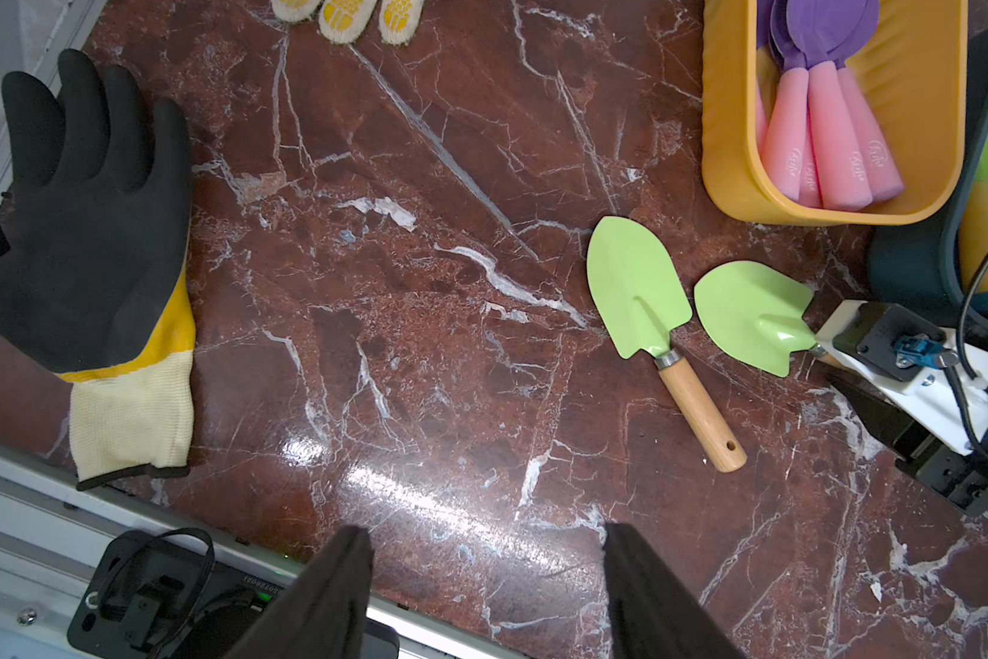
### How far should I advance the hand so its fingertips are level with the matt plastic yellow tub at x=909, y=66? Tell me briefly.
Roughly 11.3 inches ahead of the tips.

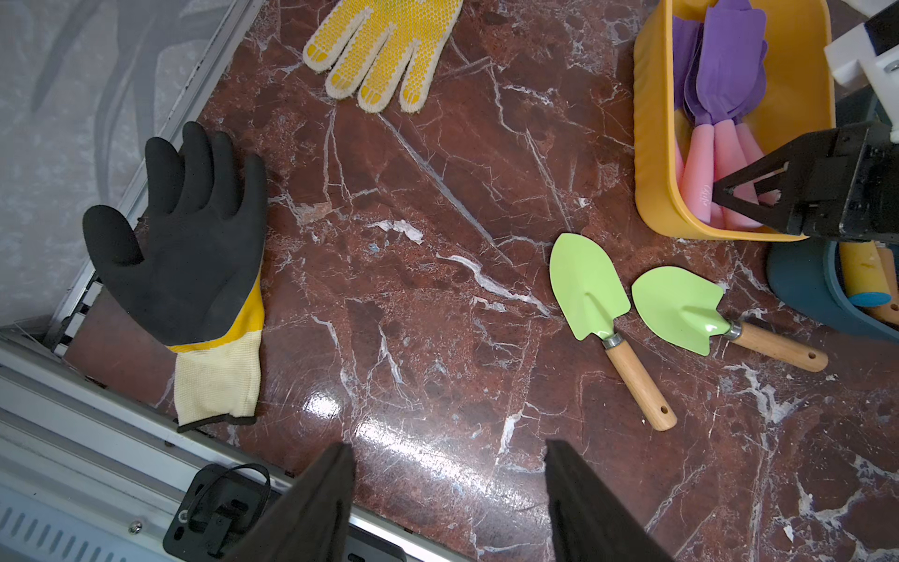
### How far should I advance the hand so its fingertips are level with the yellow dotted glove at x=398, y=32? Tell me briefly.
Roughly 12.7 inches ahead of the tips.

